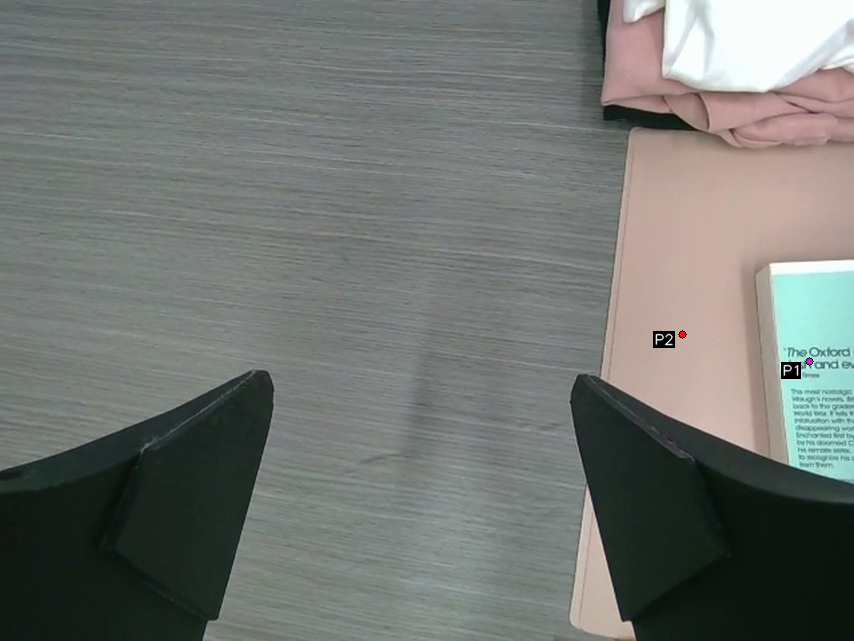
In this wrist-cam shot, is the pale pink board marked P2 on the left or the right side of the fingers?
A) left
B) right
B
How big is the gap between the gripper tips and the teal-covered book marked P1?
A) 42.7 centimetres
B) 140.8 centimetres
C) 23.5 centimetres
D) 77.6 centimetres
C
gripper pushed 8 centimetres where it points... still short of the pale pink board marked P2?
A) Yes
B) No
A
